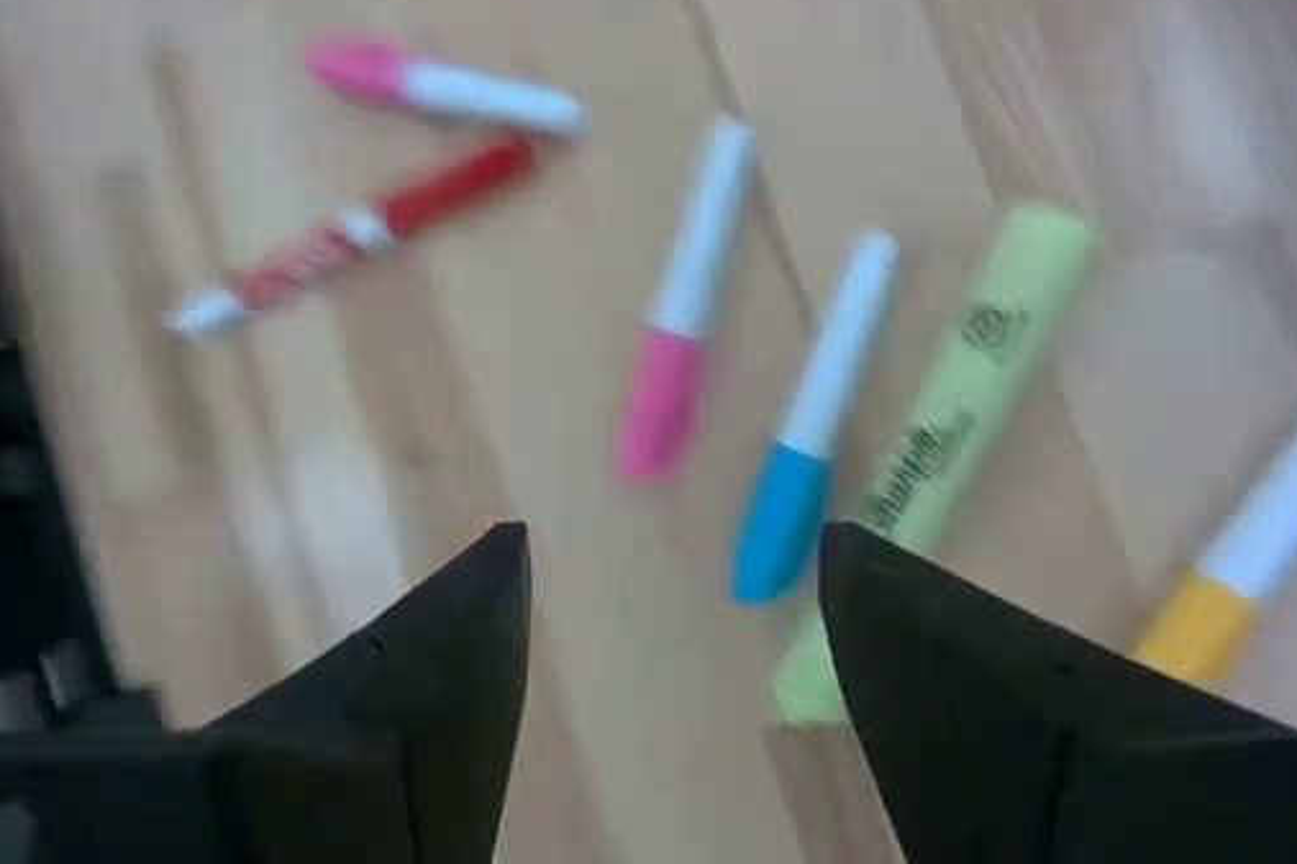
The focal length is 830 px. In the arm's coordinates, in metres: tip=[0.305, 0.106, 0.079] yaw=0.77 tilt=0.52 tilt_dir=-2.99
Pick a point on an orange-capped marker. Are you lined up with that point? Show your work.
Orange-capped marker: pixel (1275, 519)
Spot straight below the gripper: (799, 467)
Offset right in the picture ≈ 0.086 m
Offset up in the picture ≈ -0.004 m
Picture right, in the arm's axes = (cos(yaw), sin(yaw)) = (cos(0.77), sin(0.77)) = (0.718, 0.696)
Picture up, in the arm's axes = (-sin(yaw), cos(yaw)) = (-0.696, 0.718)
Move = offset right × picture right + offset up × picture up = 0.086 × (0.718, 0.696) + (-0.004) × (-0.696, 0.718) = (0.065, 0.057) m
Target = tip + move = (0.305, 0.106) + (0.065, 0.057) = (0.370, 0.163) m
Length of the move = √(0.065² + 0.057²) = 0.086 m
Lined up (within 0.02 m)? 0.086 ≥ 0.02, so no
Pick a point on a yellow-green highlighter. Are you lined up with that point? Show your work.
Yellow-green highlighter: pixel (939, 442)
Spot straight below the gripper: (799, 467)
Offset right in the picture ≈ 0.028 m
Offset up in the picture ≈ 0.008 m
Picture right, in the arm's axes = (cos(yaw), sin(yaw)) = (cos(0.77), sin(0.77)) = (0.718, 0.696)
Picture up, in the arm's axes = (-sin(yaw), cos(yaw)) = (-0.696, 0.718)
Move = offset right × picture right + offset up × picture up = 0.028 × (0.718, 0.696) + 0.008 × (-0.696, 0.718) = (0.015, 0.025) m
Target = tip + move = (0.305, 0.106) + (0.015, 0.025) = (0.320, 0.131) m
Length of the move = √(0.015² + 0.025²) = 0.029 m
Lined up (within 0.02 m)? 0.029 ≥ 0.02, so no
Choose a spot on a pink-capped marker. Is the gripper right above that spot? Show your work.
Pink-capped marker: pixel (680, 314)
Spot straight below the gripper: (799, 467)
Offset right in the picture ≈ -0.028 m
Offset up in the picture ≈ 0.034 m
Picture right, in the arm's axes = (cos(yaw), sin(yaw)) = (cos(0.77), sin(0.77)) = (0.718, 0.696)
Picture up, in the arm's axes = (-sin(yaw), cos(yaw)) = (-0.696, 0.718)
Move = offset right × picture right + offset up × picture up = -0.028 × (0.718, 0.696) + 0.034 × (-0.696, 0.718) = (-0.044, 0.005) m
Target = tip + move = (0.305, 0.106) + (-0.044, 0.005) = (0.261, 0.111) m
Length of the move = √((-0.044)² + 0.005²) = 0.044 m
Lined up (within 0.02 m)? 0.044 ≥ 0.02, so no
